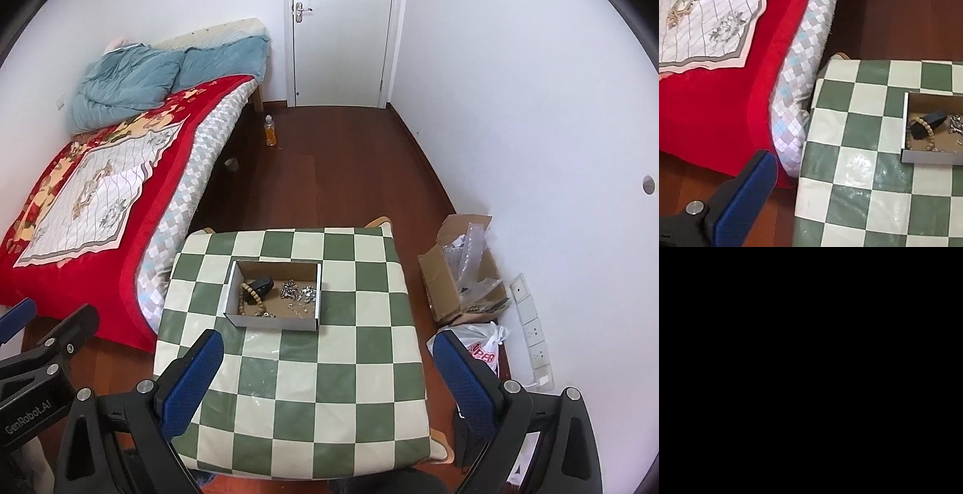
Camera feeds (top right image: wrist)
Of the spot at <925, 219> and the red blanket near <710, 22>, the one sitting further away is the red blanket near <710, 22>.
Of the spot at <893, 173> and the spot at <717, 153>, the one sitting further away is the spot at <717, 153>.
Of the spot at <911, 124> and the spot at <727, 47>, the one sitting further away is the spot at <727, 47>.
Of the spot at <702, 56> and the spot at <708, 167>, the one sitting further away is the spot at <708, 167>.
